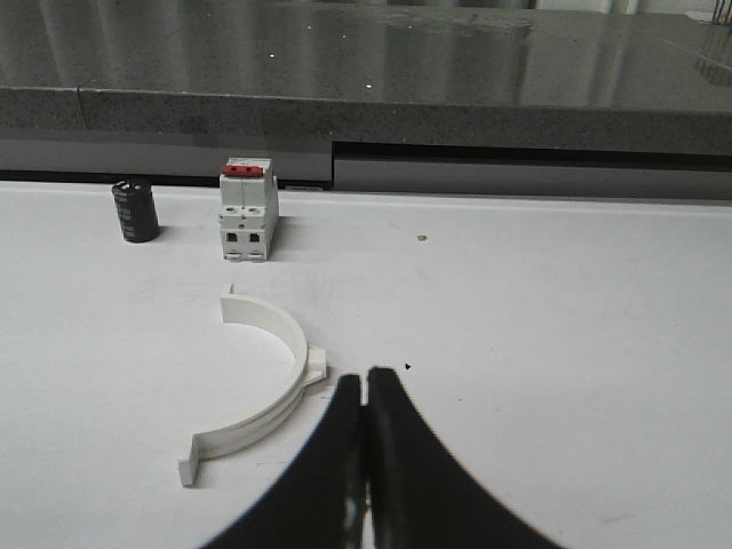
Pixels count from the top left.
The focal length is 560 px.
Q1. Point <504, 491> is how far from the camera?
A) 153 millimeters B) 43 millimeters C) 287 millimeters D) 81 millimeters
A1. C

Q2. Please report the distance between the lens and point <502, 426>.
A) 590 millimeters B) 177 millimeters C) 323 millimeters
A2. C

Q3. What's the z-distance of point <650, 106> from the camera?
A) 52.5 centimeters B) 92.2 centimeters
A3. A

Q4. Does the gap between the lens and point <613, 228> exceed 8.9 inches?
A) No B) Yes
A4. B

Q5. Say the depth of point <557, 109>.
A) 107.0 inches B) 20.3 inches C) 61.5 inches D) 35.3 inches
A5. B

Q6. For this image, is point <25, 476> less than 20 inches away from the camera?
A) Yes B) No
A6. A

